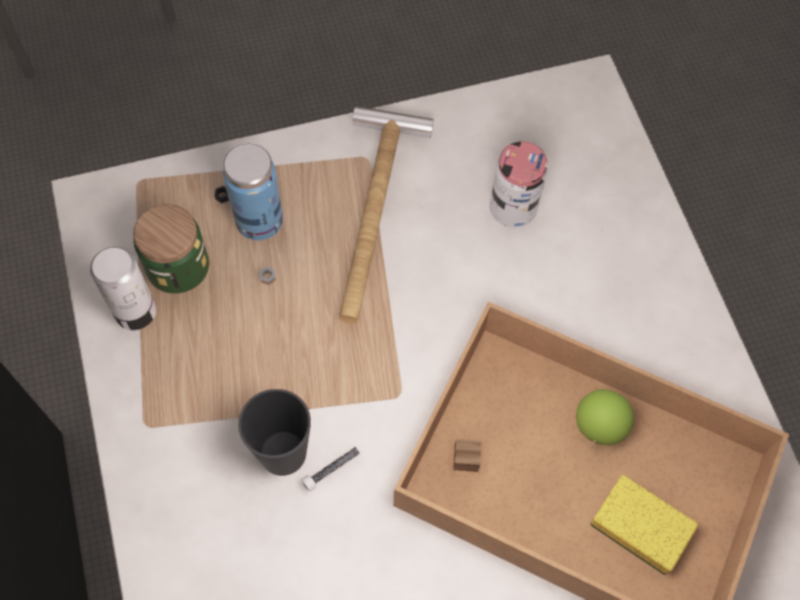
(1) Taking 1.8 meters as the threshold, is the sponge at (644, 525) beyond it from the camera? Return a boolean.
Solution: false
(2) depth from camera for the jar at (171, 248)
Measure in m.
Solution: 1.28
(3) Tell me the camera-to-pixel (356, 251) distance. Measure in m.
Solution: 1.37
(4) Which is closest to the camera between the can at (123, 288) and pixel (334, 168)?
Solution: can at (123, 288)
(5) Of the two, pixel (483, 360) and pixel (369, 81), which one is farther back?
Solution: pixel (369, 81)
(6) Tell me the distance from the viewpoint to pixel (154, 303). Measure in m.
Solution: 1.34
